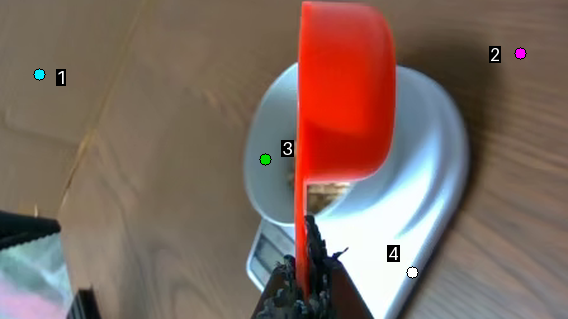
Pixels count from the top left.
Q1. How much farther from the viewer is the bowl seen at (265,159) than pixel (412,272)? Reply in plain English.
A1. It's 2 in deeper.

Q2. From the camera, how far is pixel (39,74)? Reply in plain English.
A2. 34 in.

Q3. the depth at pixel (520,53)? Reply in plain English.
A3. 10 in or so.

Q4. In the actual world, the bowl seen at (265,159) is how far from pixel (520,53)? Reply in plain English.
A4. 8 in or so.

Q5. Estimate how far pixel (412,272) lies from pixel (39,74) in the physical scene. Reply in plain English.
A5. ~35 in

